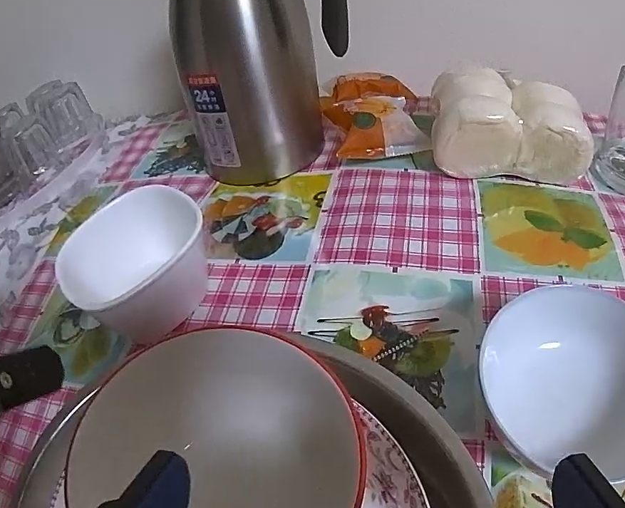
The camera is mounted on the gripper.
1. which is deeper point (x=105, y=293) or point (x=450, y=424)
point (x=105, y=293)
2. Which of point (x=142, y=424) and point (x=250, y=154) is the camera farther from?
point (x=250, y=154)
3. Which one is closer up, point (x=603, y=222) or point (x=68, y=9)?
point (x=603, y=222)
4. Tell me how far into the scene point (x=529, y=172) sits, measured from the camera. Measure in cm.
35.5
